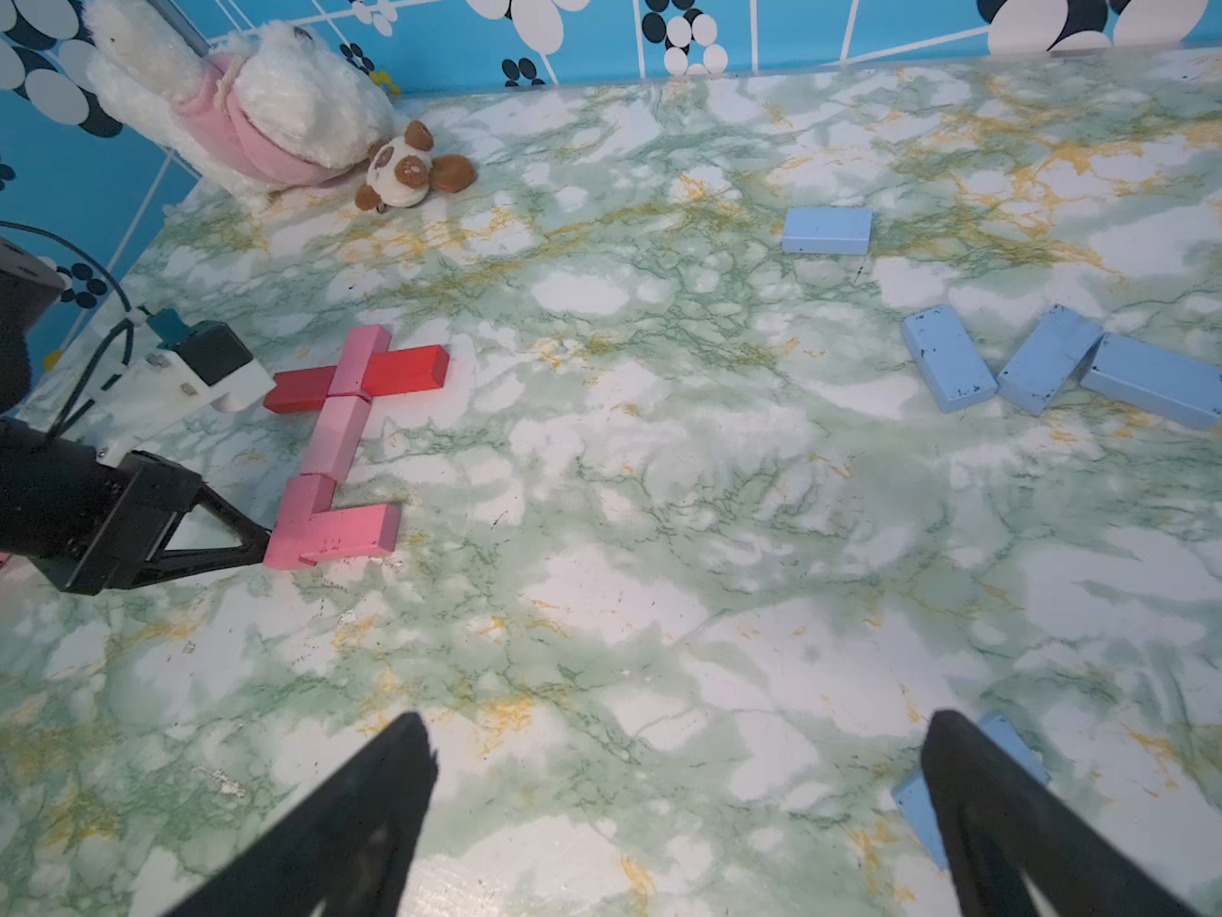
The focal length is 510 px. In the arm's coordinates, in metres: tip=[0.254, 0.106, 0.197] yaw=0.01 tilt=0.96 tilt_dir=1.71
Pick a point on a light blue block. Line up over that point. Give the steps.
Light blue block: pixel (1158, 380)
Spot straight below the gripper: (731, 742)
Error right in the picture ≈ 0.240 m
Error up in the picture ≈ 0.164 m
Picture right, in the arm's axes = (cos(yaw), sin(yaw)) = (cos(0.01), sin(0.01)) = (1.000, 0.010)
Picture up, in the arm's axes = (-sin(yaw), cos(yaw)) = (-0.010, 1.000)
Move = error right × picture right + error up × picture up = 0.240 × (1.000, 0.010) + 0.164 × (-0.010, 1.000) = (0.238, 0.166) m
Goal = tip + move = (0.254, 0.106) + (0.238, 0.166) = (0.492, 0.272) m
Length of the move = √(0.238² + 0.166²) = 0.290 m
Lined up before the move (within 0.02 m)? 0.290 ≥ 0.02, so no
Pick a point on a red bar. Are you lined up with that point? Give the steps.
Red bar: pixel (404, 371)
Spot straight below the gripper: (731, 742)
Error right in the picture ≈ -0.236 m
Error up in the picture ≈ 0.230 m
Picture right, in the arm's axes = (cos(yaw), sin(yaw)) = (cos(0.01), sin(0.01)) = (1.000, 0.010)
Picture up, in the arm's axes = (-sin(yaw), cos(yaw)) = (-0.010, 1.000)
Move = error right × picture right + error up × picture up = -0.236 × (1.000, 0.010) + 0.230 × (-0.010, 1.000) = (-0.238, 0.228) m
Goal = tip + move = (0.254, 0.106) + (-0.238, 0.228) = (0.016, 0.334) m
Length of the move = √((-0.238)² + 0.228²) = 0.330 m
Lined up (within 0.02 m)? 0.330 ≥ 0.02, so no
